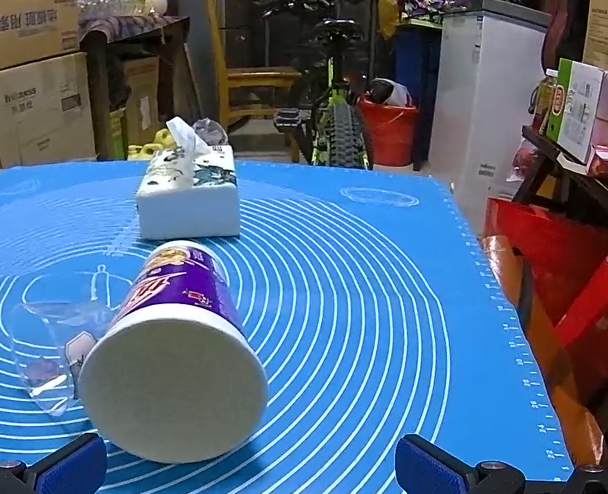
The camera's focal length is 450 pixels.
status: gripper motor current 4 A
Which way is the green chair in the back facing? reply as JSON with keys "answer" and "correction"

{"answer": null, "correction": "The chair in the back is brown wood, not green."}

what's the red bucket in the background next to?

The bicycle

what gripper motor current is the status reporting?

The gripper motor current is reported as 4 A.

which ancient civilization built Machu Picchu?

Machu Picchu was built by the Inca in the 15th century.

What's the depth to the purple cup at (174, 357)?

0.172 m.

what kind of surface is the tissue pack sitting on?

It's on a blue mat printed with white concentric circles and ruler marks.

